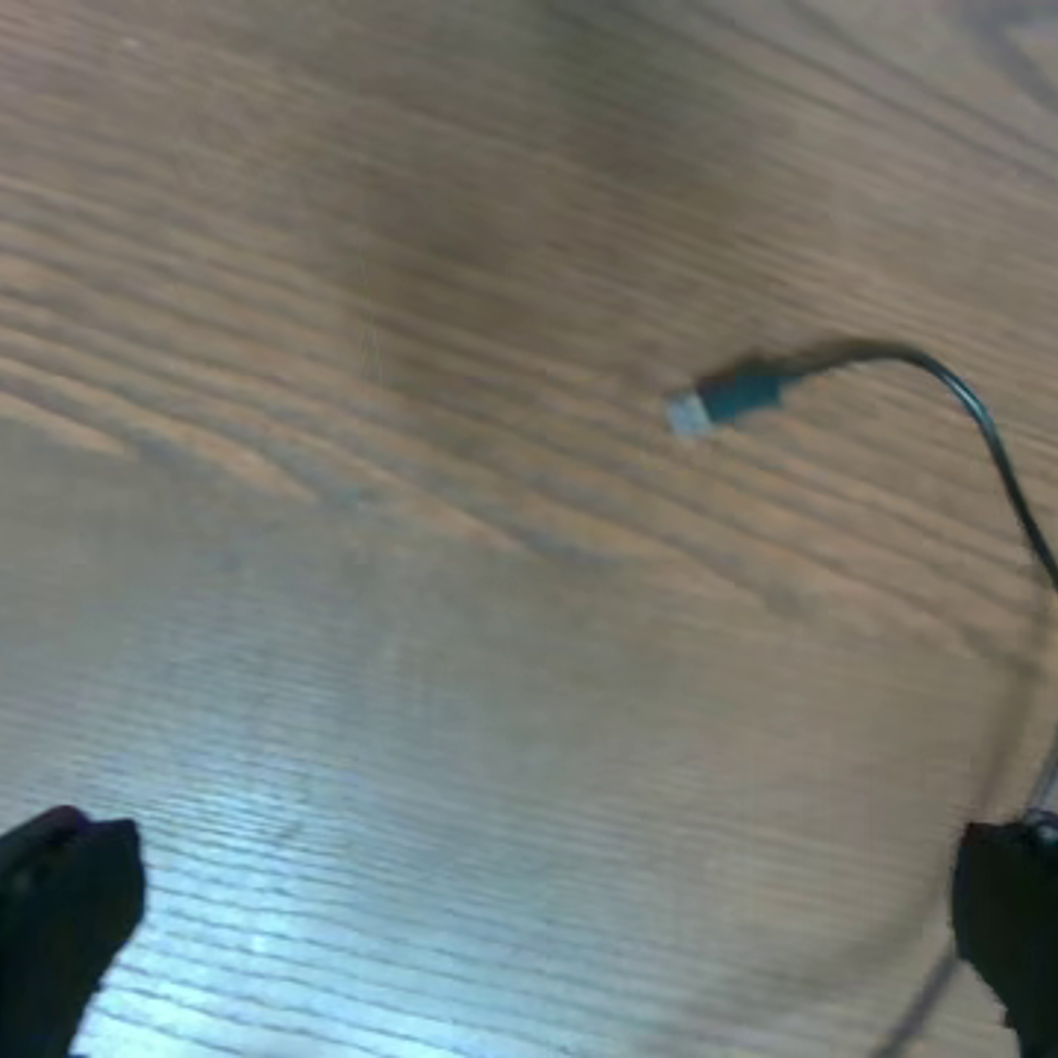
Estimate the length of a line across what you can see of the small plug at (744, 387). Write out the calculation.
Actual span ≈ 4.9 cm
Endpoints: (667, 420), (787, 370)
Span in the image = √((787 − 667)² + (420 − 370)²) = 130 px
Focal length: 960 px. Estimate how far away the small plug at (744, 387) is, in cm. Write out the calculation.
Depth = focal length × actual span / span in the image = 960 × 4.9 / 130 = 36.2 cm
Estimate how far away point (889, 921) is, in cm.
34.8
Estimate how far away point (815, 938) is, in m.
0.343
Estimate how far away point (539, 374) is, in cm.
33.6
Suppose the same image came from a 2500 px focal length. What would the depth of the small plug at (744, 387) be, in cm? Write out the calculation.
Depth = focal length × actual span / span in the image = 2500 × 4.9 / 130 = 94.2 cm
